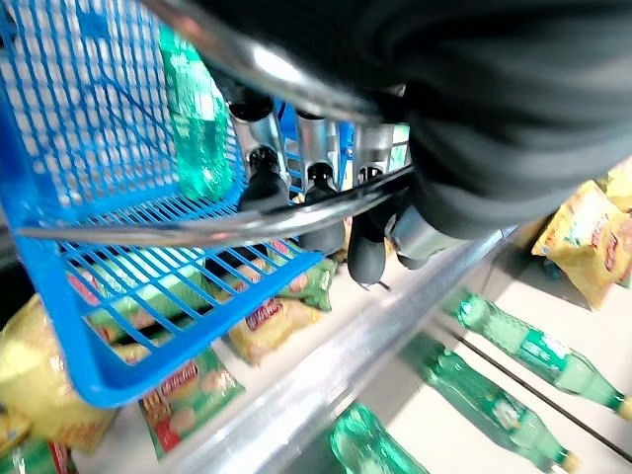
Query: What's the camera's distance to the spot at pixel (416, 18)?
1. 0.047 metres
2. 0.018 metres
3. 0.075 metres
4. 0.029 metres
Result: 1
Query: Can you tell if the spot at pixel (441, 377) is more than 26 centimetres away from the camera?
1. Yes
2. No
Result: 1
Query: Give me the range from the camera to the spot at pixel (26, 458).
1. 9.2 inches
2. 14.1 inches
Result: 2
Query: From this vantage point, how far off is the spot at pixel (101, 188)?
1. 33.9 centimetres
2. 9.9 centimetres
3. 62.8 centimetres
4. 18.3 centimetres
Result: 1
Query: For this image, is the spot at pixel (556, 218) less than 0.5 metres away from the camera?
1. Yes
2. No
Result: 2
